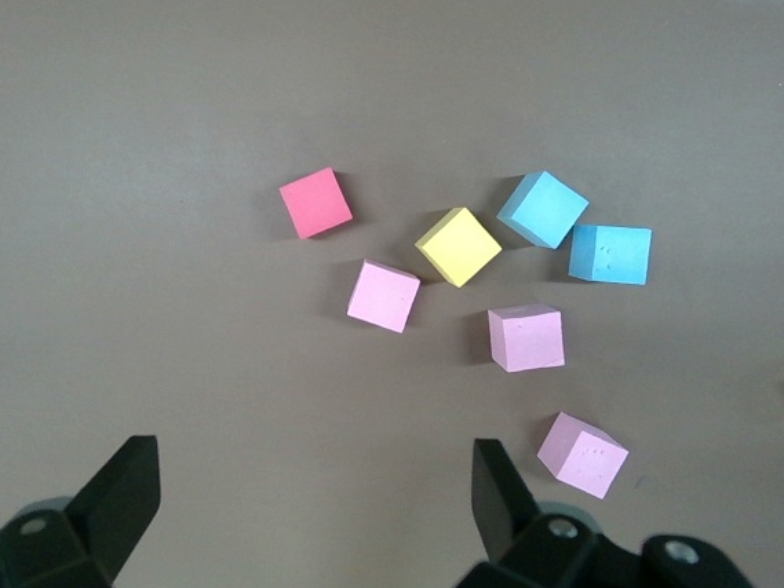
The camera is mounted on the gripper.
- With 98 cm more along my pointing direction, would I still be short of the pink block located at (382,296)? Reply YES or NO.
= NO.
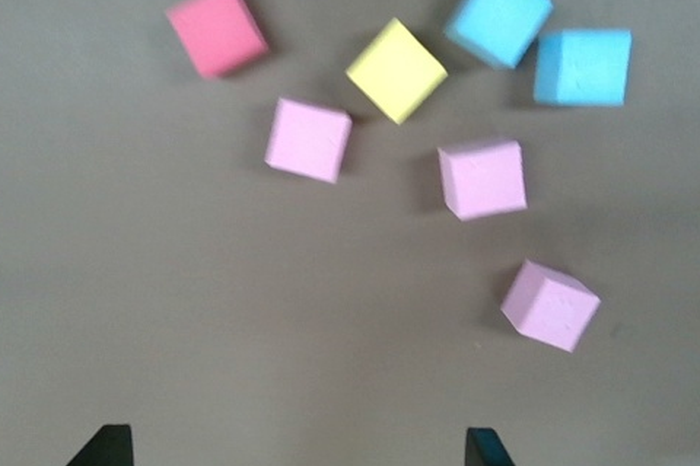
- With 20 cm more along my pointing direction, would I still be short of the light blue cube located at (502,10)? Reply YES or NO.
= YES.
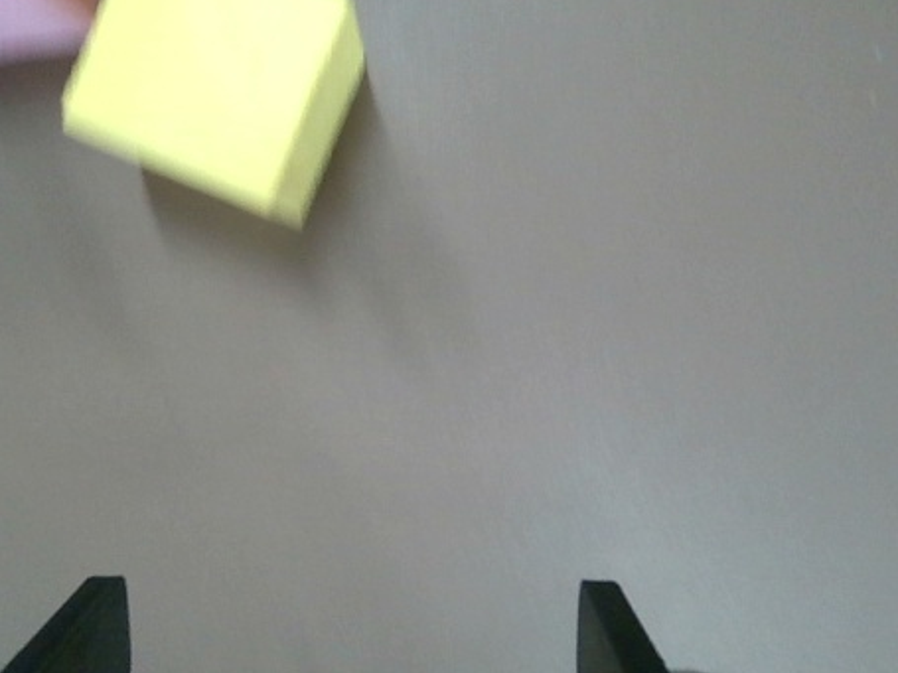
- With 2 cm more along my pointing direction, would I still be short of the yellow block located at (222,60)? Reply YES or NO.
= YES.
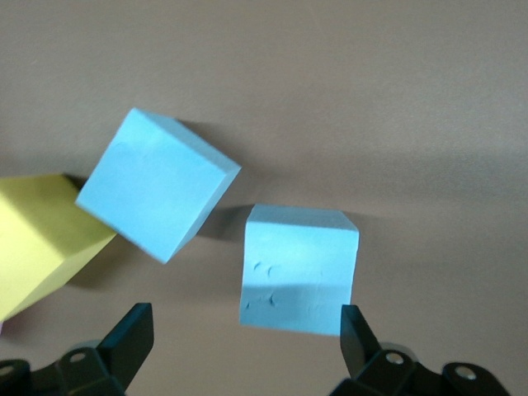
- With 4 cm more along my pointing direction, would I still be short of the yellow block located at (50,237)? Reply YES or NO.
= NO.
